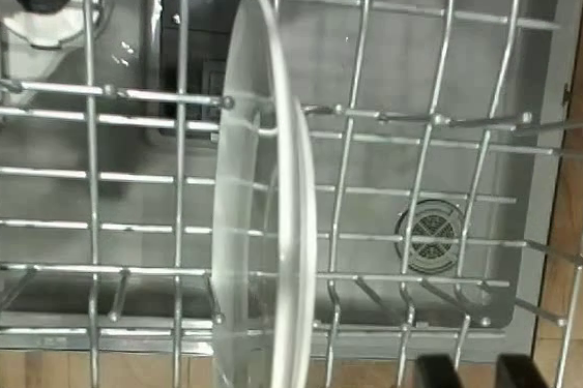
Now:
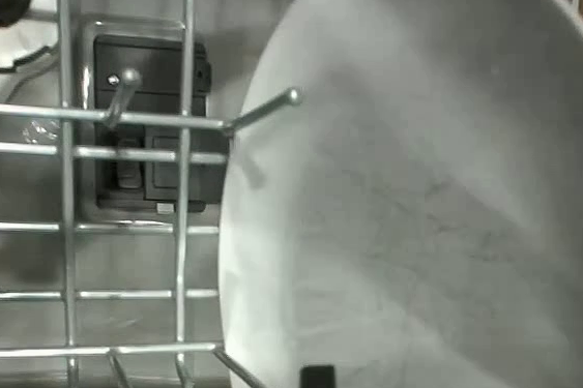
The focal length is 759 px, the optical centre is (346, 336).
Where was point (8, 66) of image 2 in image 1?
[55, 45]
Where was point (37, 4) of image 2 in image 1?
out of view
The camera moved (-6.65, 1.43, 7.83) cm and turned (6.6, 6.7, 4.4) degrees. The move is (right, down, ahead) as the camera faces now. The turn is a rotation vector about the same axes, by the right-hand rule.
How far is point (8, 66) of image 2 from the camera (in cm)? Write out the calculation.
Same point in image 1: (55, 45)
Lens distortion: small
With the camera's turn undone = (55, 45) rotated by (-6.6, -6.7, -4.4) degrees = (-58, 155)
Shift in y = 155 - 66 = 89 px
Pixels from centre = 155 - 336 = -181 px
Depth = (focal length * move down - pixels from centre * move ahead) / shift = (759 * 1.43 - (-181) * 7.83) / 89 = (1085.37 - (-1417.23)) / 89 = 2502.6 / 89 = 28.1 cm
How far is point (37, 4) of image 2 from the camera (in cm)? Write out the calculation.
Same point in image 1: out of view, so can't triangulate
Estimated depth ~ 28.3 cm
